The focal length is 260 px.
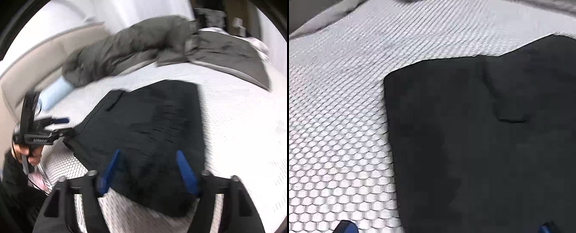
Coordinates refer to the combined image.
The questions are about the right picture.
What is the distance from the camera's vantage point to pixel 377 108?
29.7 cm

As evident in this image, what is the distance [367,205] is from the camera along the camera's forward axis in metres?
0.201

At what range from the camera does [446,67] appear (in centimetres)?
27.7

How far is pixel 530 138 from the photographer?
21.6cm

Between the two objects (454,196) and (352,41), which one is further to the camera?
(352,41)

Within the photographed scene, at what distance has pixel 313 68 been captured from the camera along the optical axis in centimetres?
37.8

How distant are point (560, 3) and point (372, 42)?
1.511ft

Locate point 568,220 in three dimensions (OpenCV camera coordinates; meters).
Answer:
(0.098, 0.073, 0.160)

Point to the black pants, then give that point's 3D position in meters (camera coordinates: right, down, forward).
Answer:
(540, 162), at (0.089, 0.036, 0.199)

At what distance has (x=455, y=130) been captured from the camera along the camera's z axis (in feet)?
0.726

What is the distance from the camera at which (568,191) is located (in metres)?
0.178

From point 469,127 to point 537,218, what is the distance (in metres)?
0.095

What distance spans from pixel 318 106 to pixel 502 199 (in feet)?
0.790

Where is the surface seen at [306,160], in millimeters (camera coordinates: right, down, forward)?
(-127, 40, 237)

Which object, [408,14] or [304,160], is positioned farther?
[408,14]

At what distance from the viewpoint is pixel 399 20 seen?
1.651ft

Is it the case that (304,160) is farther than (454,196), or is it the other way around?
(304,160)

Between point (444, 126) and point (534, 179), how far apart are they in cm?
8.7
